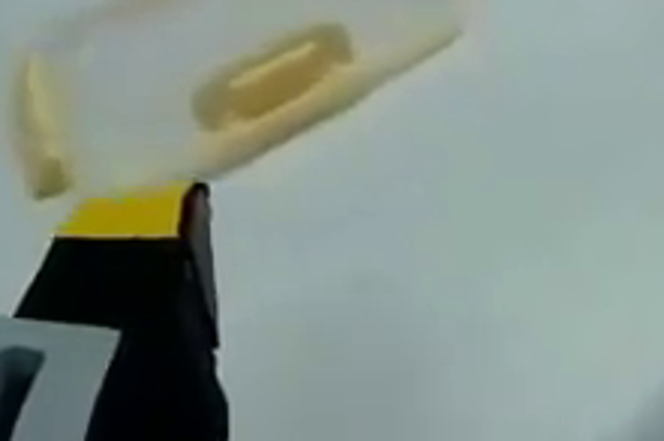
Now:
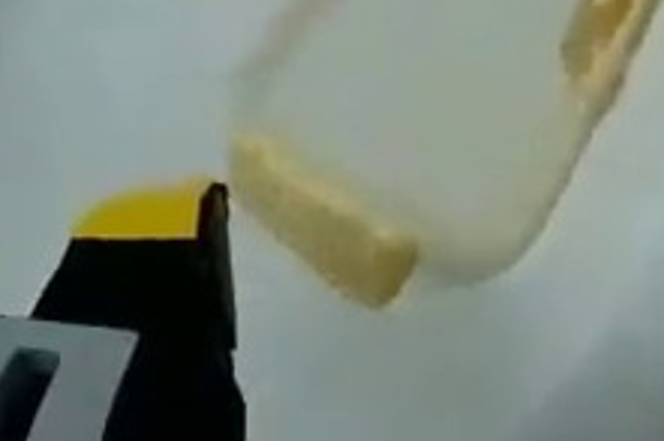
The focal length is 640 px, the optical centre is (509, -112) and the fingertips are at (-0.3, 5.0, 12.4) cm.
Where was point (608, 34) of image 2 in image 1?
[248, 114]
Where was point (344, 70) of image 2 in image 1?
[114, 55]
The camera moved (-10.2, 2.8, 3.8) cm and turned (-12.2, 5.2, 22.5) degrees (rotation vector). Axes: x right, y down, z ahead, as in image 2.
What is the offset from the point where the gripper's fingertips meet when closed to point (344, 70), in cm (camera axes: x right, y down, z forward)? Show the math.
Same point in image 1: (114, 55)
Lens distortion: too large to triangulate
Depth by eye ≈ 18.8 cm
Right of the camera ≈ -5.1 cm
Down from the camera ≈ 5.7 cm
From the fingertips = (right, down, depth) − fingertips = (-5.1, 5.7, 18.8) − (-0.3, 5.0, 12.4) = (-4.8, 0.7, 6.4) cm
Between the fingers? no
